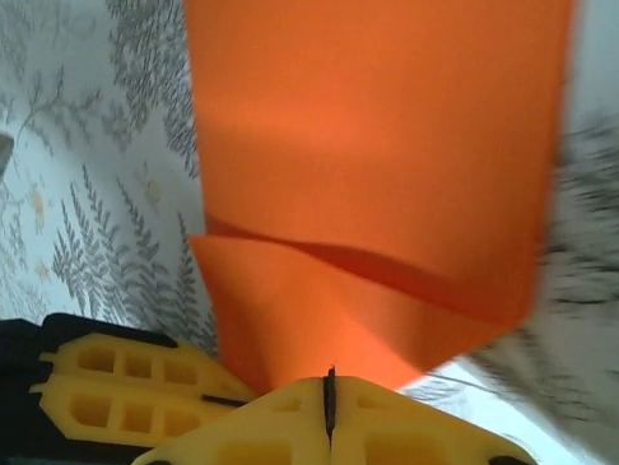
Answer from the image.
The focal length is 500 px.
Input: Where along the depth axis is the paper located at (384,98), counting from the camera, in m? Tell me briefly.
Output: It's about 0.098 metres away.
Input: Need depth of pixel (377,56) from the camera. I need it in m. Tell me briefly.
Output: That's 0.097 metres.
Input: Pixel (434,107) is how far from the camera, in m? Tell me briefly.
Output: Somewhere near 0.091 metres.
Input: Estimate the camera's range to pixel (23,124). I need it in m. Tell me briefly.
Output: That's 0.249 metres.
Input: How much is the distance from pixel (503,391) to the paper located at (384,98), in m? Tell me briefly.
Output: It's about 0.062 metres.
